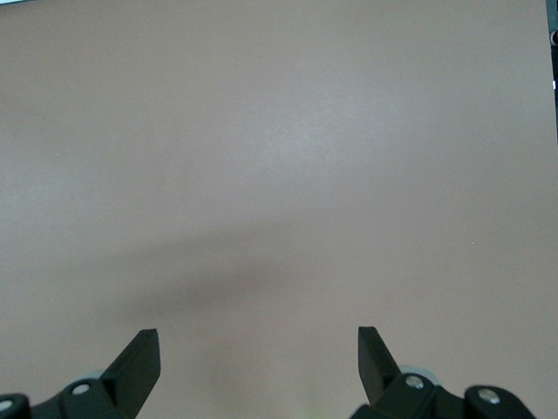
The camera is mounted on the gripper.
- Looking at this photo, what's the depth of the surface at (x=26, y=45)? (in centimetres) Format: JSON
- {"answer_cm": 61.0}
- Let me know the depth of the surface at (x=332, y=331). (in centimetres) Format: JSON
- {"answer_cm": 67.7}
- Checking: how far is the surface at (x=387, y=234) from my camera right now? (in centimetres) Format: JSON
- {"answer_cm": 65.9}
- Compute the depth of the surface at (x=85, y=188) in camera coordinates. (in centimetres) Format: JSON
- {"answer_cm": 63.9}
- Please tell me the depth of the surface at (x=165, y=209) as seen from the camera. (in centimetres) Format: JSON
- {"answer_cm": 64.7}
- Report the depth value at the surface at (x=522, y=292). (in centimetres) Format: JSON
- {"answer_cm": 67.5}
